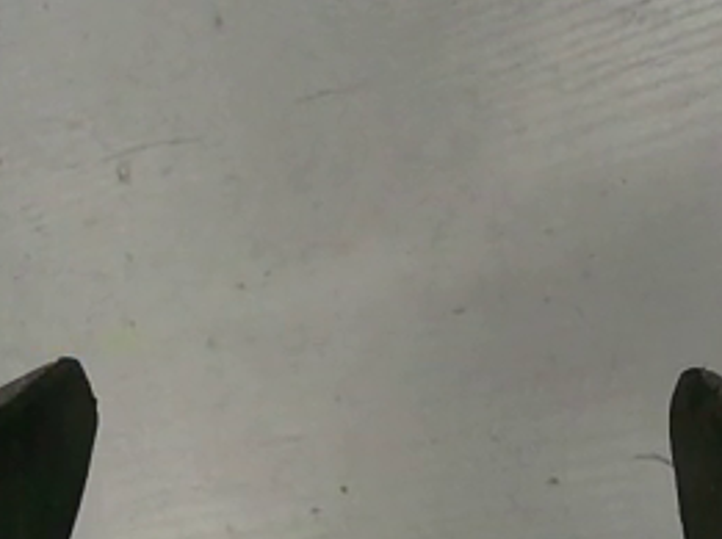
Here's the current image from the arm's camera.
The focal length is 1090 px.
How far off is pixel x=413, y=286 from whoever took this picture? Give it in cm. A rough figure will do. 26cm
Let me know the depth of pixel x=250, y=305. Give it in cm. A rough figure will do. 27cm
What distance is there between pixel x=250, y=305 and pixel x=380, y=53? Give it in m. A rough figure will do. 0.07m
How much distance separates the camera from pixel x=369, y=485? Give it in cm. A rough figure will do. 27cm
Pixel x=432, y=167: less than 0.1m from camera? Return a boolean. false
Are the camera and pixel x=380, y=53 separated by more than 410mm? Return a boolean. false
